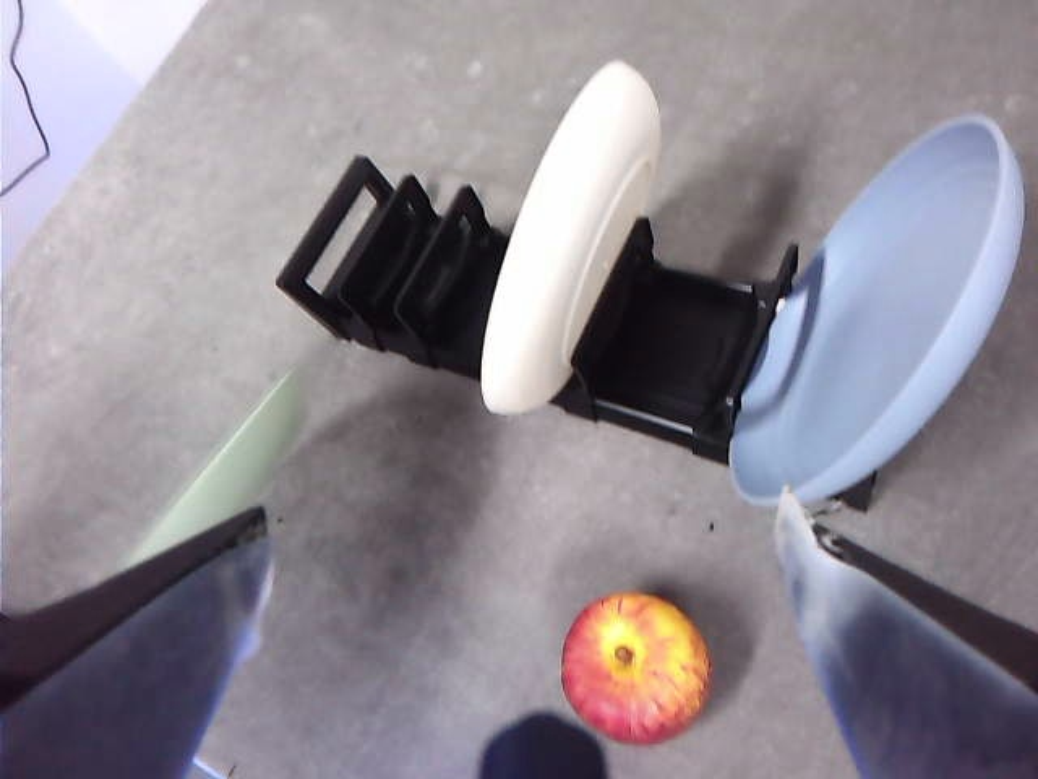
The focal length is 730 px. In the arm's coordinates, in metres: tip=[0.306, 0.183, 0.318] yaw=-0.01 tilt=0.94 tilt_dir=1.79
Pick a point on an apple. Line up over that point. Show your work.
Apple: pixel (636, 661)
Going straight down, the gripper lands at: (686, 707)
Offset right in the picture ≈ -0.019 m
Offset up in the picture ≈ 0.020 m
Picture right, in the arm's axes = (cos(yaw), sin(yaw)) = (cos(-0.01), sin(-0.01)) = (1.000, -0.010)
Picture up, in the arm's axes = (-sin(yaw), cos(yaw)) = (0.010, 1.000)
Move = offset right * picture right + offset up * picture up = -0.019 * (1.000, -0.010) + 0.020 * (0.010, 1.000) = (-0.019, 0.020) m
Goal = tip + move = (0.306, 0.183) + (-0.019, 0.020) = (0.287, 0.203) m
Length of the move = sqrt((-0.019)^2 + 0.020^2) = 0.028 m
Lined up before moving (within 0.02 m)? 0.028 >= 0.02, so no
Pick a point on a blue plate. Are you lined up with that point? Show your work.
Blue plate: pixel (884, 320)
Going straight down, the gripper lands at: (686, 707)
Offset right in the picture ≈ 0.118 m
Offset up in the picture ≈ 0.166 m
Picture right, in the arm's axes = (cos(yaw), sin(yaw)) = (cos(-0.01), sin(-0.01)) = (1.000, -0.010)
Picture up, in the arm's axes = (-sin(yaw), cos(yaw)) = (0.010, 1.000)
Move = offset right * picture right + offset up * picture up = 0.118 * (1.000, -0.010) + 0.166 * (0.010, 1.000) = (0.120, 0.165) m
Goal = tip + move = (0.306, 0.183) + (0.120, 0.165) = (0.426, 0.348) m
Length of the move = sqrt(0.120^2 + 0.165^2) = 0.204 m
Lined up (within 0.02 m)? 0.204 >= 0.02, so no
